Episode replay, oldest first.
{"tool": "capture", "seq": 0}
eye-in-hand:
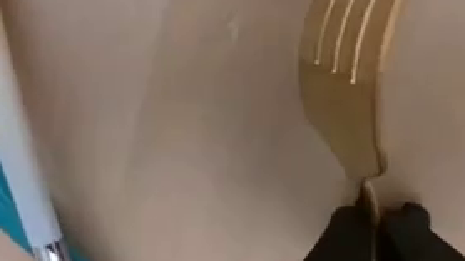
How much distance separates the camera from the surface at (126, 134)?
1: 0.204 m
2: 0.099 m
2

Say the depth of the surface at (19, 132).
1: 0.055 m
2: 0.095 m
2

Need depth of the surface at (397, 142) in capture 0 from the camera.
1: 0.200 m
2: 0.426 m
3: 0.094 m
3

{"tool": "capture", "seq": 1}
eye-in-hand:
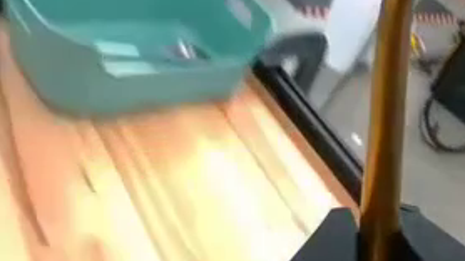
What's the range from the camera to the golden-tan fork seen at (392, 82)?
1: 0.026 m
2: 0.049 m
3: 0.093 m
3

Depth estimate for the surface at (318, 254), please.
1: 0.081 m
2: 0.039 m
1

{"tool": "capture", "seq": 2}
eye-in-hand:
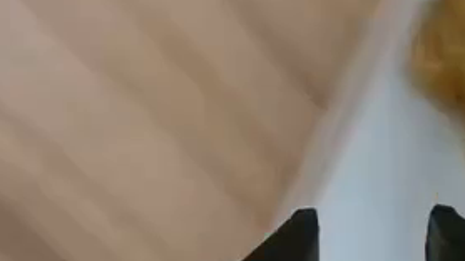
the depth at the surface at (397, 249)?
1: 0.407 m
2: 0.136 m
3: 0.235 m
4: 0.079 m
3

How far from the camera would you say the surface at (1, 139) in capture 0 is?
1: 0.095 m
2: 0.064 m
1

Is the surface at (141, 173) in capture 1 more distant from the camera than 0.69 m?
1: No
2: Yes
1

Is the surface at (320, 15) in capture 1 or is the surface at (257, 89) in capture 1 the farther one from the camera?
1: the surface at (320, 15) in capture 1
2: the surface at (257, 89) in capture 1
1

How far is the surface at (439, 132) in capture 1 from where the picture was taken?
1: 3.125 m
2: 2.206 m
2

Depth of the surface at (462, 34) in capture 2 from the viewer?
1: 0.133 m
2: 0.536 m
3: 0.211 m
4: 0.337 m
3

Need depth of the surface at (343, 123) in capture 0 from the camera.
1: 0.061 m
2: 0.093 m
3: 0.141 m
2

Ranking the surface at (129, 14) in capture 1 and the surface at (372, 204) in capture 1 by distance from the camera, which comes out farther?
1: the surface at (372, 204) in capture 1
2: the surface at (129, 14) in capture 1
2

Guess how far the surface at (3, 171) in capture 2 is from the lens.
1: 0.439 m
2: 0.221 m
2

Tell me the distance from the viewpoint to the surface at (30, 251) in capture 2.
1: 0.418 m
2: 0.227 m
2

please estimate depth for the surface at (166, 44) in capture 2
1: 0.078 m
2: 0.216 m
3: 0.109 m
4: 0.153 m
2

